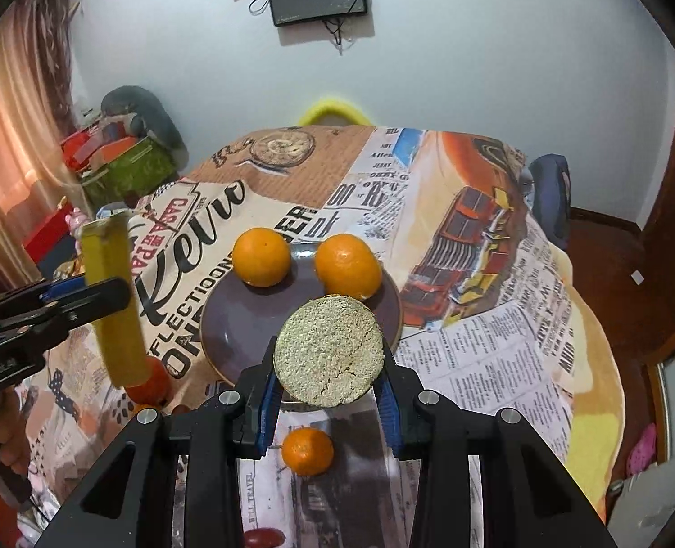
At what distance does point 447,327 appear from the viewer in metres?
0.242

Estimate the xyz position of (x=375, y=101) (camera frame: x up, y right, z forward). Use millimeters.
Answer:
(771, 178, 1064)

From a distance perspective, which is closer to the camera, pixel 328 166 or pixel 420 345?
pixel 420 345

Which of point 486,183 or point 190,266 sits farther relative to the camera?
point 486,183

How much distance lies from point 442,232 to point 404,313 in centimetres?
13.1

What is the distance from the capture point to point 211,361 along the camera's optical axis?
8.42 inches

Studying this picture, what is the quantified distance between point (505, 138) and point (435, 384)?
132.4 cm

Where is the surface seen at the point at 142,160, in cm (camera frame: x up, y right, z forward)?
(62.5, -105.0, 115.3)

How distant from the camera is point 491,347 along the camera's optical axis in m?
0.222

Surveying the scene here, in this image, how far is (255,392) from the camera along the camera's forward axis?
79 mm

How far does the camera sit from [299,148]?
0.513m

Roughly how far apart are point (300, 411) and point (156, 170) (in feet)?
5.293

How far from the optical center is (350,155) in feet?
1.607

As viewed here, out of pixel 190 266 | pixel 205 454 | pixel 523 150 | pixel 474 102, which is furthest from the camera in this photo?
pixel 523 150

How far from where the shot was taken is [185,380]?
22.8 centimetres

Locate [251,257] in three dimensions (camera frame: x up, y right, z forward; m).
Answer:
(0.017, -0.086, 0.270)

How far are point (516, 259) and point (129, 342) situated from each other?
0.384 meters

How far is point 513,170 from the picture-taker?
0.455 meters

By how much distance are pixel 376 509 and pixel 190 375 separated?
0.205 m

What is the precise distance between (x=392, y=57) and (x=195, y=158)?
1.207 meters

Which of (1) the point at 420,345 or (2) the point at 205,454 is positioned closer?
(2) the point at 205,454

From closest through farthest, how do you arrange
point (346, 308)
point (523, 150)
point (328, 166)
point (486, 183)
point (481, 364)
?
point (346, 308) < point (481, 364) < point (486, 183) < point (328, 166) < point (523, 150)

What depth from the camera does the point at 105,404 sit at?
19.9 cm
